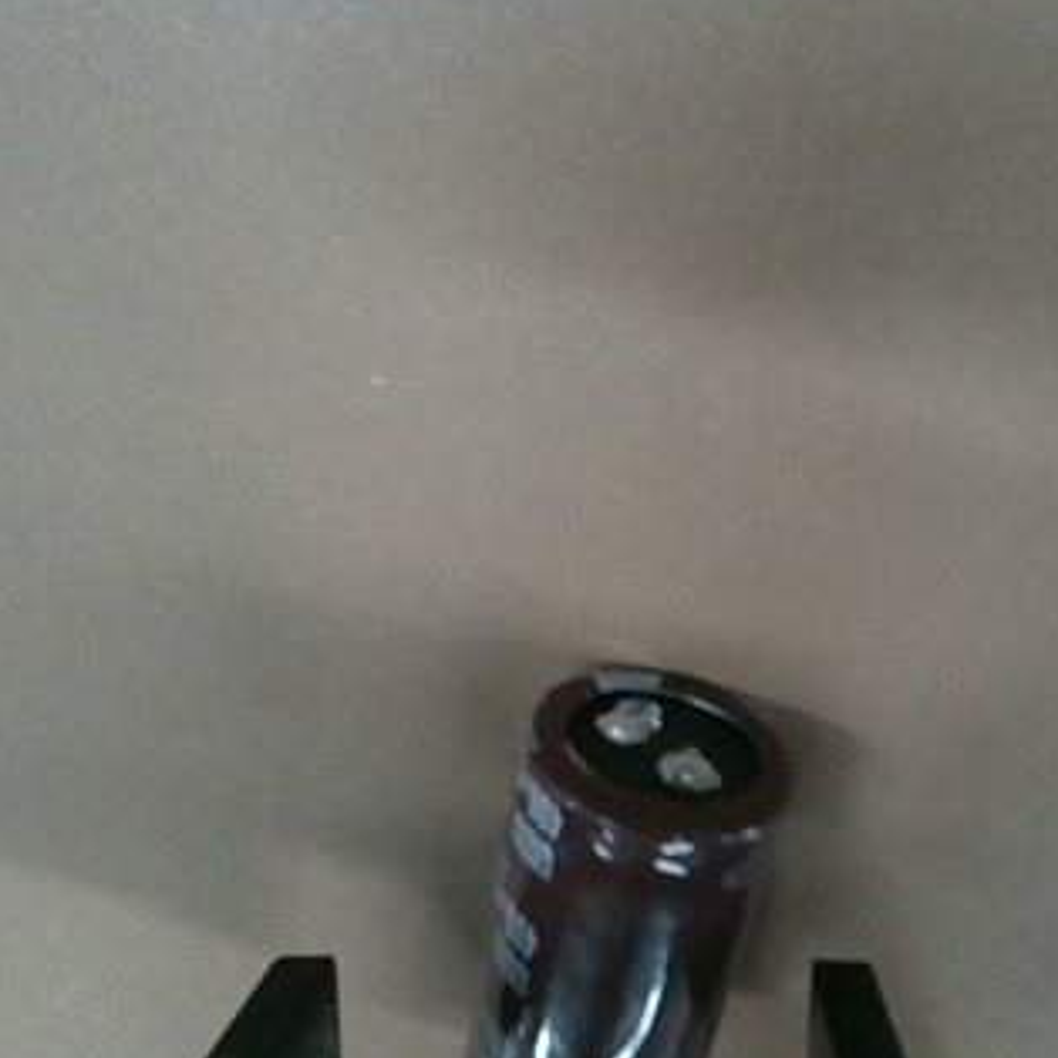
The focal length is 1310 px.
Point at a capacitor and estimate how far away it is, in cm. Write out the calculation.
Location: (651, 793)
Opposite edges: (494, 925), (730, 968)
Size in pixels = √((730 − 494)² + (968 − 925)²) = 240 px
Real size ≈ 2.6 cm
Depth = focal length × real size ÷ size in pixels = 1310 × 2.6 ÷ 240 = 14.2 cm
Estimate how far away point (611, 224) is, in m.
0.133
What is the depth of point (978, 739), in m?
0.154
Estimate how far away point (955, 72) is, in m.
0.123
